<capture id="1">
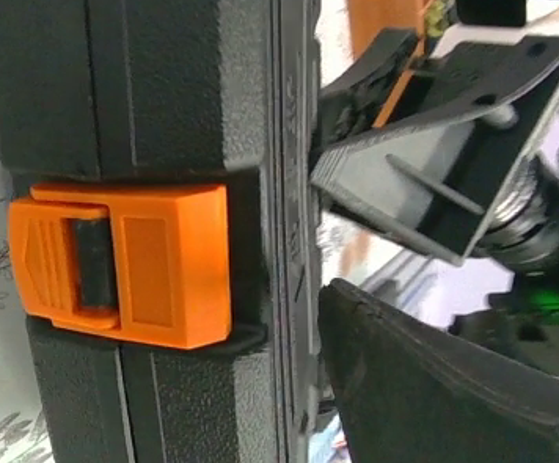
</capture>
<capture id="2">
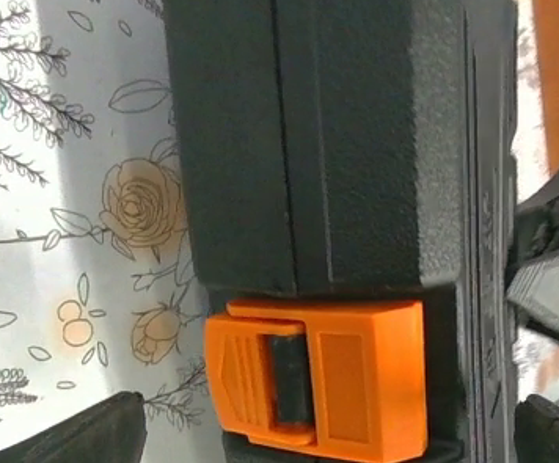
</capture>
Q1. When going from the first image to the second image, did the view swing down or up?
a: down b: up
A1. b: up

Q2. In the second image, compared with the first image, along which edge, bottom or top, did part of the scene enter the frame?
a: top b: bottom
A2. a: top

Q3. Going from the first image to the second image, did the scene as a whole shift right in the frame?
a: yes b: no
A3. a: yes

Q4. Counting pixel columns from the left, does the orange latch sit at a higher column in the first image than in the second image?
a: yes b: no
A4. b: no

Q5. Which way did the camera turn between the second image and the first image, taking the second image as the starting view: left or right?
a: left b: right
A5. b: right

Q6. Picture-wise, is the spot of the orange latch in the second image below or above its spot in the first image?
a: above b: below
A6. b: below

